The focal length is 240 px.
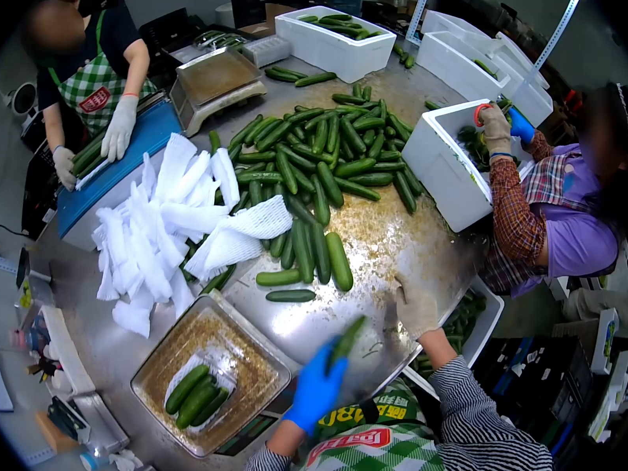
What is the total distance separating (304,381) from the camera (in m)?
0.305

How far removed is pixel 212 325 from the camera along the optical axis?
417 millimetres

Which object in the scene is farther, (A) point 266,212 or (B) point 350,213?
(B) point 350,213

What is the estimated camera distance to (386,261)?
1.923 ft

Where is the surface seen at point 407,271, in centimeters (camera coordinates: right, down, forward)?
(24.0, 9.3, 57.9)

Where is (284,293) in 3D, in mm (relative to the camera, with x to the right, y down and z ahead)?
(-66, 131, 529)

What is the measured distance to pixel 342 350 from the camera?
34.6cm

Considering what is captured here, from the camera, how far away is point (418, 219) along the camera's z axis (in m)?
0.633

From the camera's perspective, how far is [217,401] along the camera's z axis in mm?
339

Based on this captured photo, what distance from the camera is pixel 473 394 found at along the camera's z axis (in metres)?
0.277

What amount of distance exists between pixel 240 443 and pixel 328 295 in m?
0.436

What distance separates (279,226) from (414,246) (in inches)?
13.97

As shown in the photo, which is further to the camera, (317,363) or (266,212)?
(266,212)

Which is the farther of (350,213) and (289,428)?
(350,213)

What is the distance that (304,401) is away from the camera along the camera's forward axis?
28.0cm

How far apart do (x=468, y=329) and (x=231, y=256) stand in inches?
36.12

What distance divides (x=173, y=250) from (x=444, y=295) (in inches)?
26.36

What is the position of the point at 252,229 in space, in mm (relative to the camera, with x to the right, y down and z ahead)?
(-136, -13, 524)

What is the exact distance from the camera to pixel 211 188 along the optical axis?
55.8 cm

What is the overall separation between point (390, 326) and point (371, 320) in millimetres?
51

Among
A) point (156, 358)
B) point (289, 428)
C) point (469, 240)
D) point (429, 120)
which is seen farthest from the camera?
point (469, 240)

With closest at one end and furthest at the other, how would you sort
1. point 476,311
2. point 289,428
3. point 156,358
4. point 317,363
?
1. point 289,428
2. point 317,363
3. point 156,358
4. point 476,311

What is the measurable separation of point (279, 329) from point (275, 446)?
0.301m
